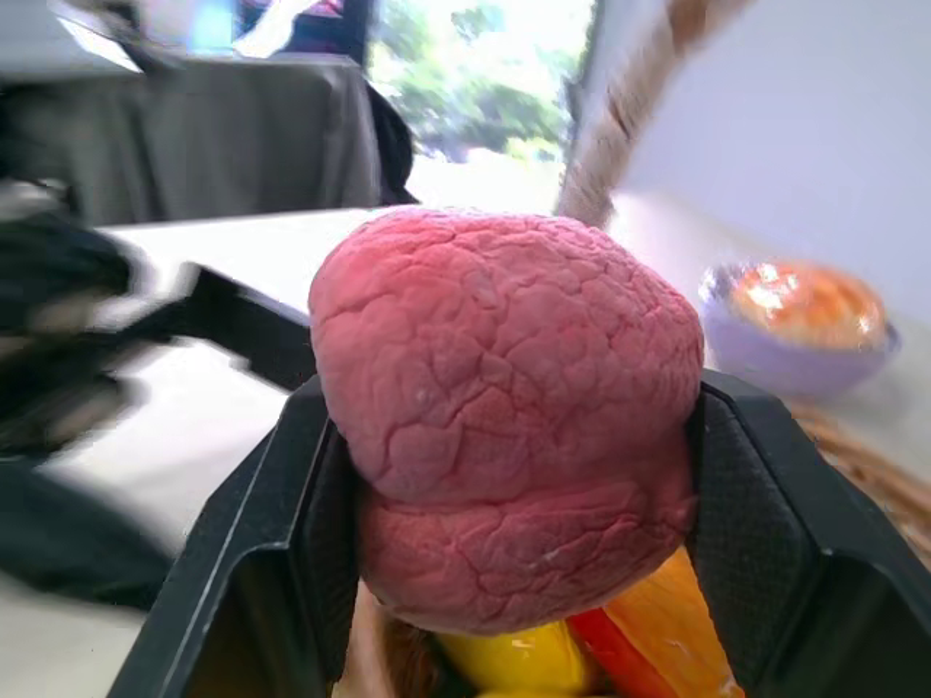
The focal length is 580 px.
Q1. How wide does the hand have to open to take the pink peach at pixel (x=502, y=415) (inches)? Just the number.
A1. 1.9

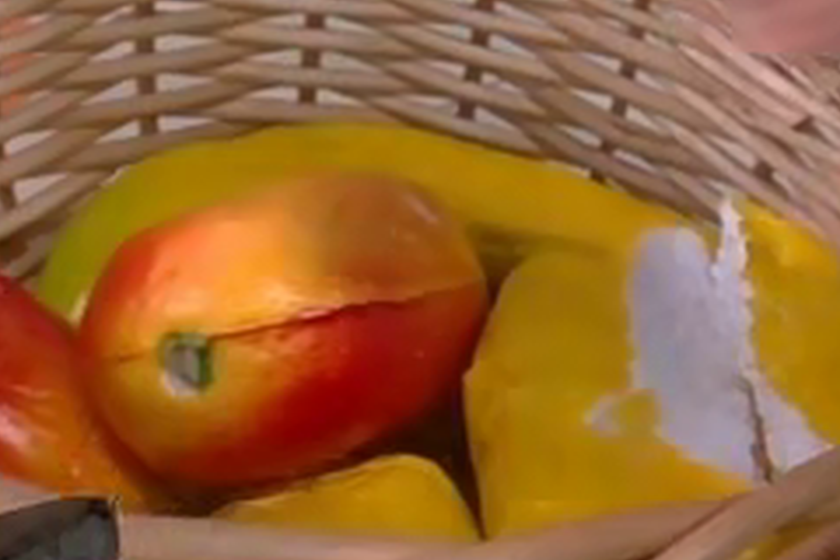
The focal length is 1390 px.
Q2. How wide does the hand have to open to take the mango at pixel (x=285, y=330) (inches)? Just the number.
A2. 1.7

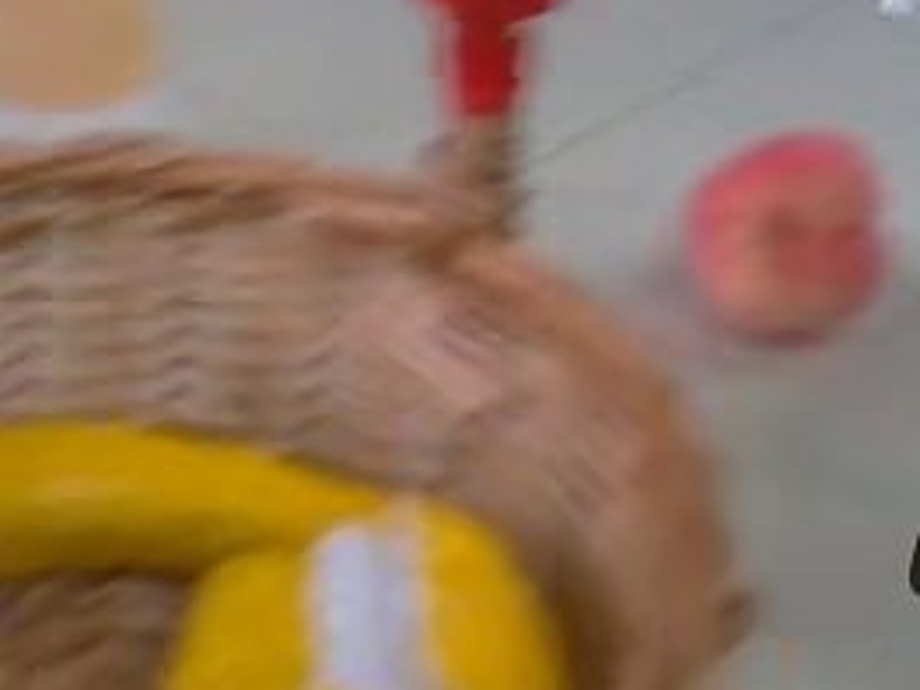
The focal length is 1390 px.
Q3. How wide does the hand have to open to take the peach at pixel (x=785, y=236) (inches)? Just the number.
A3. 2.3

